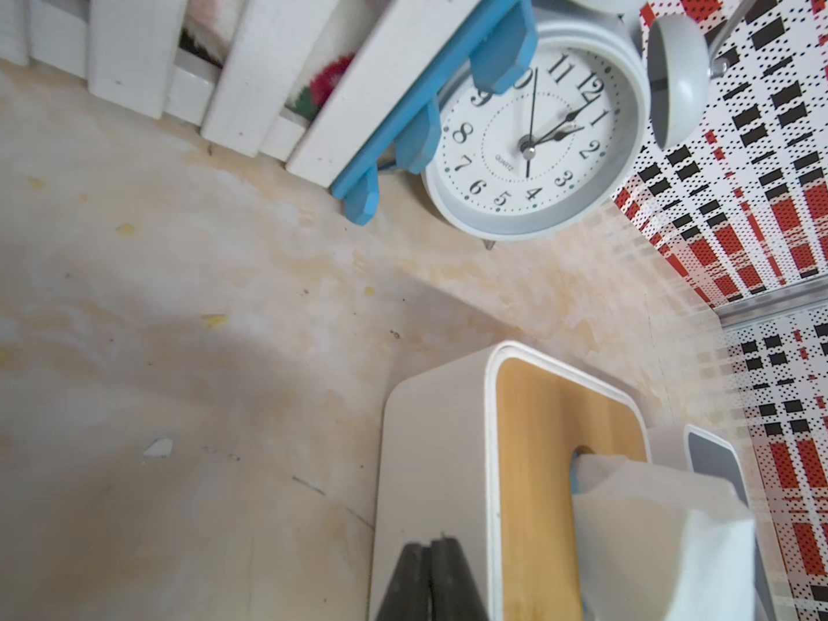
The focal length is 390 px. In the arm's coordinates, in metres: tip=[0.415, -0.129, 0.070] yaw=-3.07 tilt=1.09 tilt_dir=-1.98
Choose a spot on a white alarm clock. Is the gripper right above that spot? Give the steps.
White alarm clock: pixel (538, 148)
Going straight down, the gripper lands at: (315, 556)
Offset right in the image ≈ 0.059 m
Offset up in the image ≈ 0.164 m
Image right, in the arm's axes = (cos(yaw), sin(yaw)) = (cos(-3.07), sin(-3.07)) = (-0.997, -0.072)
Image up, in the arm's axes = (-sin(yaw), cos(yaw)) = (0.072, -0.997)
Move = offset right × image right + offset up × image up = 0.059 × (-0.997, -0.072) + 0.164 × (0.072, -0.997) = (-0.047, -0.168) m
Goal = tip + move = (0.415, -0.129) + (-0.047, -0.168) = (0.368, -0.297) m
Distance to move = √((-0.047)² + (-0.168)²) = 0.174 m
Lined up (within 0.02 m)? 0.174 ≥ 0.02, so no
